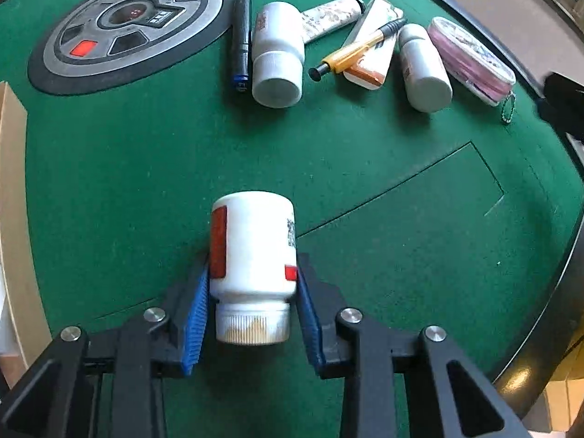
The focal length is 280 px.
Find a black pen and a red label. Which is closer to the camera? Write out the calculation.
Black pen: pixel (240, 37), depth ≈ 18.6 cm
Red label: pixel (219, 243), depth ≈ 10.4 cm
Compare the depths: 10.4 < 18.6
Answer: red label
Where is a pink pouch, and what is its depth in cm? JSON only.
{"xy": [469, 63], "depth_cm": 17.3}
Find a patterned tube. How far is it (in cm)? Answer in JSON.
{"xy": [331, 14], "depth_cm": 20.1}
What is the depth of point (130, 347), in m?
0.061
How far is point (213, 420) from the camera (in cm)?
9.6
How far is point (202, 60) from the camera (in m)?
0.191
